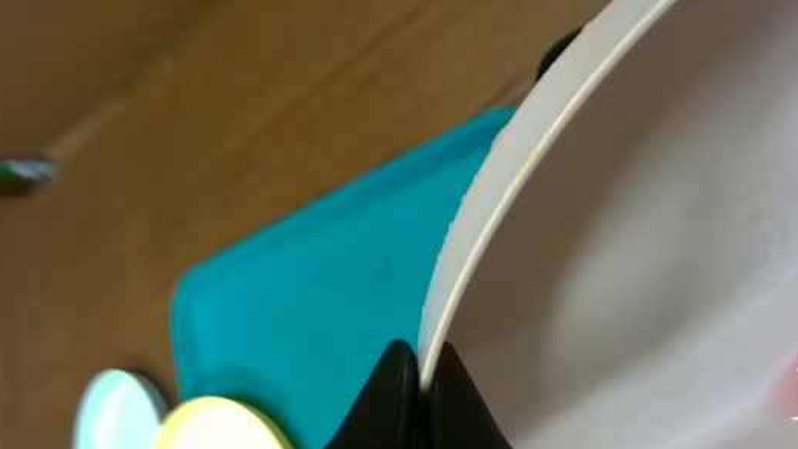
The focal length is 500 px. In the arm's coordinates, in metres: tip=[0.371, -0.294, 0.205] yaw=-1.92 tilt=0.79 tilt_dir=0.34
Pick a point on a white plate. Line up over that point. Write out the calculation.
White plate: pixel (765, 11)
Spot straight below the gripper: (621, 296)
Offset right in the image: about 0.061 m
Offset up in the image: about 0.066 m
Image right, in the arm's axes = (cos(yaw), sin(yaw)) = (cos(-1.92), sin(-1.92)) = (-0.342, -0.940)
Image up, in the arm's axes = (-sin(yaw), cos(yaw)) = (0.940, -0.342)
Move = offset right * image right + offset up * image up = 0.061 * (-0.342, -0.940) + 0.066 * (0.940, -0.342) = (0.041, -0.080) m
Target = tip + move = (0.371, -0.294) + (0.041, -0.080) = (0.412, -0.374) m
Distance to move = sqrt(0.041^2 + (-0.080)^2) = 0.090 m
Lined up already (within 0.02 m)? 0.090 >= 0.02, so no
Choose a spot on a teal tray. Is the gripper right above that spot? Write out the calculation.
Teal tray: pixel (290, 310)
Spot straight below the gripper: (621, 296)
Offset right in the image: about -0.256 m
Offset up in the image: about -0.026 m
Image right, in the arm's axes = (cos(yaw), sin(yaw)) = (cos(-1.92), sin(-1.92)) = (-0.342, -0.940)
Image up, in the arm's axes = (-sin(yaw), cos(yaw)) = (0.940, -0.342)
Move = offset right * image right + offset up * image up = -0.256 * (-0.342, -0.940) + (-0.026) * (0.940, -0.342) = (0.063, 0.250) m
Target = tip + move = (0.371, -0.294) + (0.063, 0.250) = (0.434, -0.044) m
Distance to move = sqrt(0.063^2 + 0.250^2) = 0.258 m
Lined up (within 0.02 m)? 0.258 >= 0.02, so no
